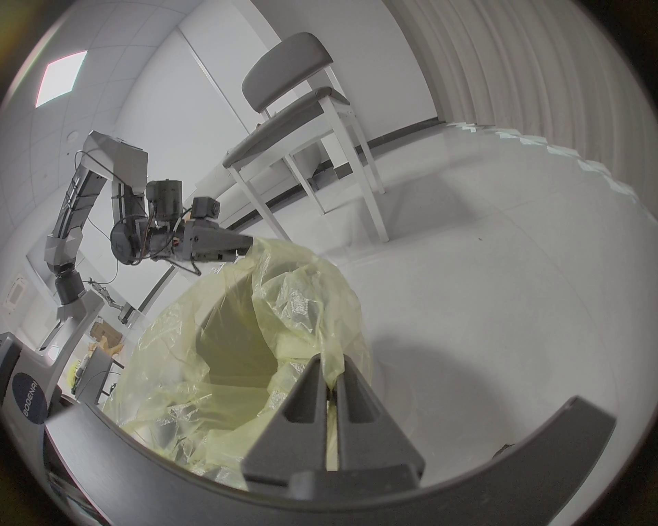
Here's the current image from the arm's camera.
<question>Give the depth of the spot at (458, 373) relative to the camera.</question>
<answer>21.5 cm</answer>
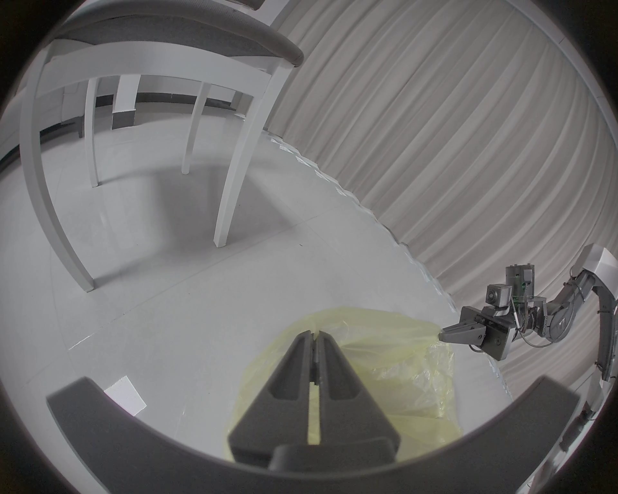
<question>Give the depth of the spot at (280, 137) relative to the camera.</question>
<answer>132.8 cm</answer>
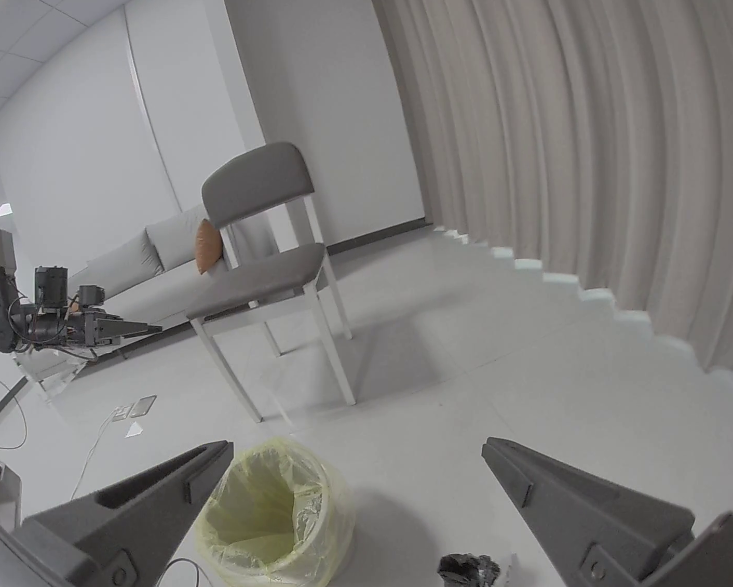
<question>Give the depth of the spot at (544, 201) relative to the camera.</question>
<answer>103.5 cm</answer>
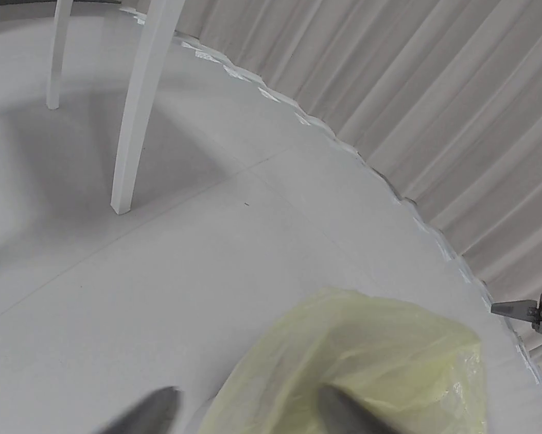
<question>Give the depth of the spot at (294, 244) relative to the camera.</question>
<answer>59.3 cm</answer>
